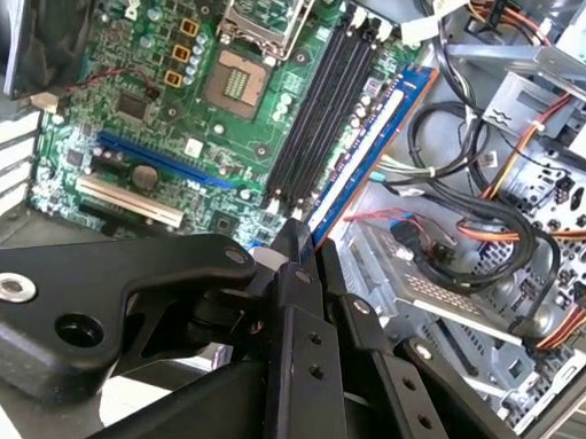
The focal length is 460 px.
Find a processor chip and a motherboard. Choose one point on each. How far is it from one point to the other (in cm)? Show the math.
Processor chip: at (236, 80), depth: about 34.1 cm
Motherboard: at (211, 115), depth: about 35.2 cm
Offset across the image: about 3.0 cm
Depth offset = 35.2 - 34.1 = 1.1 cm
Total distance = sqrt(offset across the image^2 + depth offset^2) = sqrt(3.0^2 + 1.1^2) = 3.2 cm
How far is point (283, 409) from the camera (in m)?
0.07
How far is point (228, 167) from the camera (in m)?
0.37
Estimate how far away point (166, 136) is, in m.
0.36
